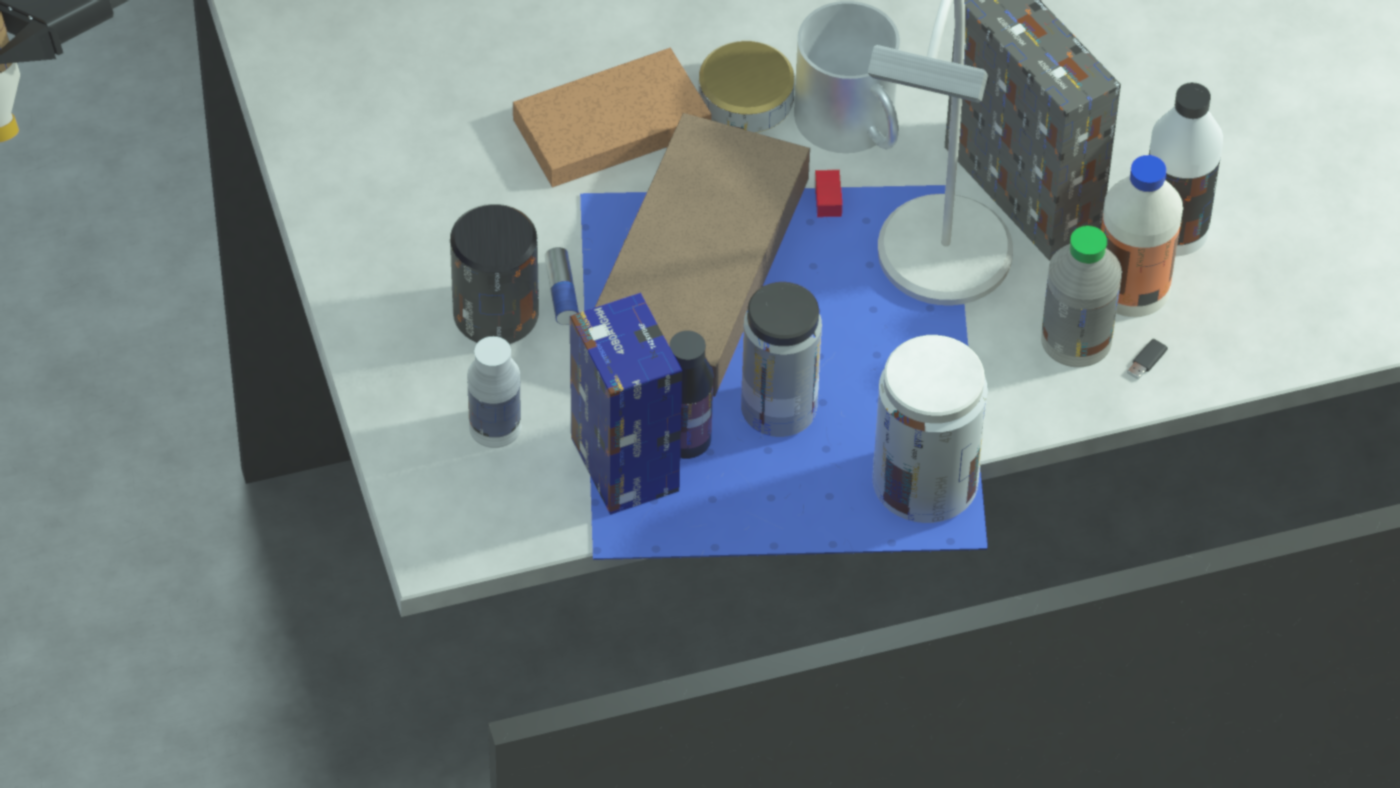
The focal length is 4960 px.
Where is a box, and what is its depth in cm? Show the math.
Location: (607, 116)
Endpoints: (528, 146), (694, 87)
Apparent size = sqrt((694 - 528)**2 + (146 - 87)**2) = 176 px
True size ~ 16.0 cm
Distance = focal length * true size / apparent size = 4960 * 16.0 / 176 = 450.9 cm
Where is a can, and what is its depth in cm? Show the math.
Location: (747, 85)
Endpoints: (699, 83), (793, 89)
Apparent size = sqrt((793 - 699)**2 + (89 - 83)**2) = 94 px
True size ~ 8.3 cm
Distance = focal length * true size / apparent size = 4960 * 8.3 / 94 = 438.0 cm
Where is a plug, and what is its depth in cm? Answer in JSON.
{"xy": [1147, 358], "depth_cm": 423.5}
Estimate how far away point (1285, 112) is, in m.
4.410
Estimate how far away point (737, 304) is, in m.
4.213
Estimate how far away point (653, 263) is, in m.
4.238
